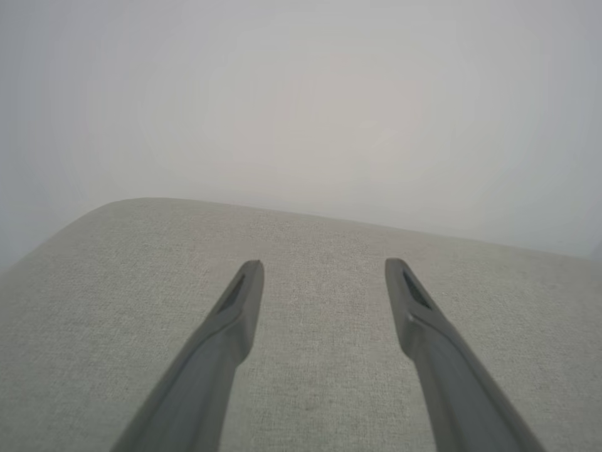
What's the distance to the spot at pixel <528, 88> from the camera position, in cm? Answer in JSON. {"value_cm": 50.7}
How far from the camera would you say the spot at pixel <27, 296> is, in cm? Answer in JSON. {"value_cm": 27.5}
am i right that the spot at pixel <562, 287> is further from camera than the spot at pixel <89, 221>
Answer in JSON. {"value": false}
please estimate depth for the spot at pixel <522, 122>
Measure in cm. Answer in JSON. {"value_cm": 53.9}
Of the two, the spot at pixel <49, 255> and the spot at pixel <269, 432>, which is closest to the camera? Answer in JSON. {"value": "spot at pixel <269, 432>"}
